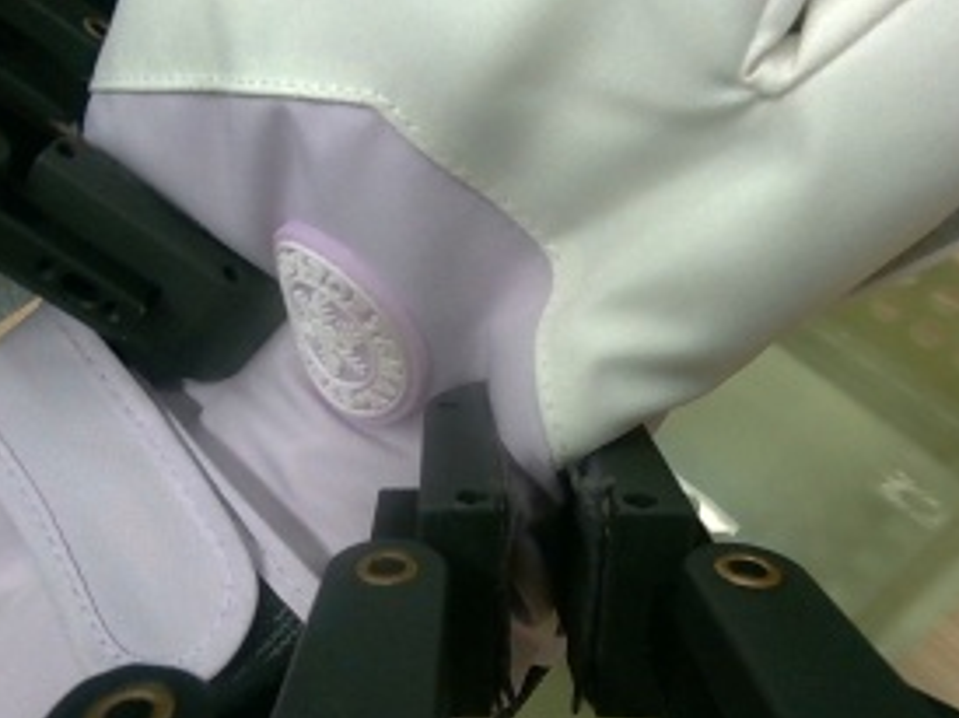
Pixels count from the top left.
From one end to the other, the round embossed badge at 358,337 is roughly 27 mm.
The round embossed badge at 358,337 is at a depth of 97 mm.
